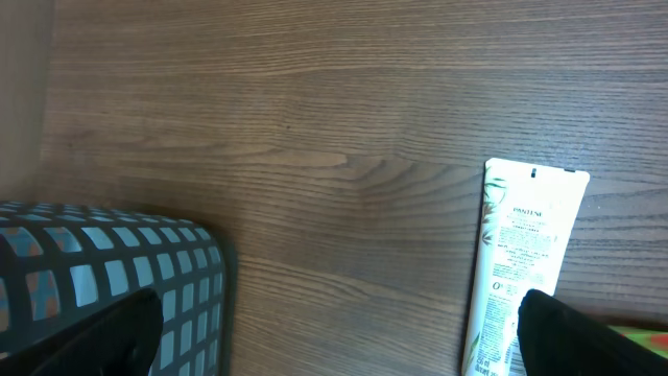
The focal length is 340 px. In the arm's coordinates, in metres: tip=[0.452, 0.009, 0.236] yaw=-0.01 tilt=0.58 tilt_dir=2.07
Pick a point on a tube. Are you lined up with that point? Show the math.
Tube: pixel (523, 252)
Going straight down, the gripper lands at: (410, 235)
Gap right in the picture ≈ 0.092 m
Gap up in the picture ≈ -0.008 m
Picture right, in the arm's axes = (cos(yaw), sin(yaw)) = (cos(-0.01), sin(-0.01)) = (1.000, -0.010)
Picture up, in the arm's axes = (-sin(yaw), cos(yaw)) = (0.010, 1.000)
Move = gap right × picture right + gap up × picture up = 0.092 × (1.000, -0.010) + (-0.008) × (0.010, 1.000) = (0.092, -0.009) m
Target = tip + move = (0.452, 0.009) + (0.092, -0.009) = (0.544, 0.000) m
Distance to move = √(0.092² + (-0.009)²) = 0.092 m
Lined up (within 0.02 m)? 0.092 ≥ 0.02, so no
